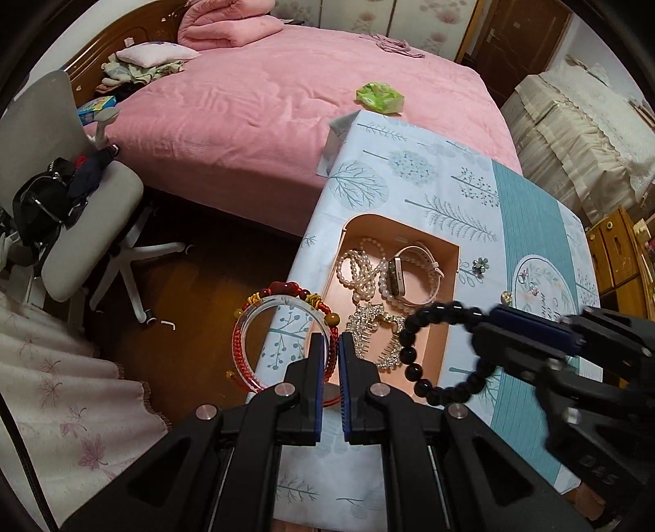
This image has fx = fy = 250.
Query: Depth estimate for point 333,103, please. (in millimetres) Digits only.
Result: 651
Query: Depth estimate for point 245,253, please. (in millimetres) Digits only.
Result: 993
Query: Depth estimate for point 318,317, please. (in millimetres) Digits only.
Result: 128
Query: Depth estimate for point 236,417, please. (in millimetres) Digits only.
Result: 69
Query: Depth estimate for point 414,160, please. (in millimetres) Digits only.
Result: 378
